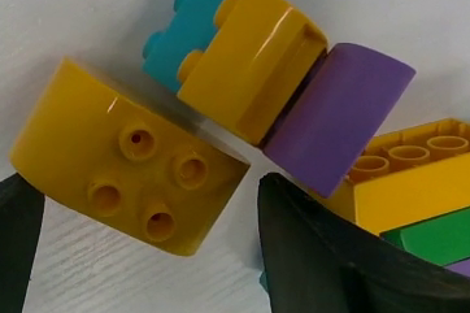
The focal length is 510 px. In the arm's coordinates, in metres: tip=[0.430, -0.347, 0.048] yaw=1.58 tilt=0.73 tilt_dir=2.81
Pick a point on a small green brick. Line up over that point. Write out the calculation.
Small green brick: pixel (458, 235)
Spot straight below the gripper: (147, 181)
Offset right in the picture ≈ 0.105 m
Offset up in the picture ≈ -0.024 m
Picture right, in the arm's axes = (cos(yaw), sin(yaw)) = (cos(1.58), sin(1.58)) = (-0.009, 1.000)
Picture up, in the arm's axes = (-sin(yaw), cos(yaw)) = (-1.000, -0.009)
Move = offset right × picture right + offset up × picture up = 0.105 × (-0.009, 1.000) + (-0.024) × (-1.000, -0.009) = (0.023, 0.105) m
Goal = tip + move = (0.430, -0.347) + (0.023, 0.105) = (0.453, -0.242) m
Distance to move = √(0.023² + 0.105²) = 0.107 m
Lined up already (within 0.02 m)? 0.107 ≥ 0.02, so no
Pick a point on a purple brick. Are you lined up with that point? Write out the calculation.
Purple brick: pixel (317, 142)
Spot straight below the gripper: (147, 181)
Offset right in the picture ≈ 0.025 m
Offset up in the picture ≈ 0.022 m
Picture right, in the arm's axes = (cos(yaw), sin(yaw)) = (cos(1.58), sin(1.58)) = (-0.009, 1.000)
Picture up, in the arm's axes = (-sin(yaw), cos(yaw)) = (-1.000, -0.009)
Move = offset right × picture right + offset up × picture up = 0.025 × (-0.009, 1.000) + 0.022 × (-1.000, -0.009) = (-0.022, 0.025) m
Goal = tip + move = (0.430, -0.347) + (-0.022, 0.025) = (0.408, -0.322) m
Distance to move = √((-0.022)² + 0.025²) = 0.033 m
Lined up (within 0.02 m)? 0.033 ≥ 0.02, so no
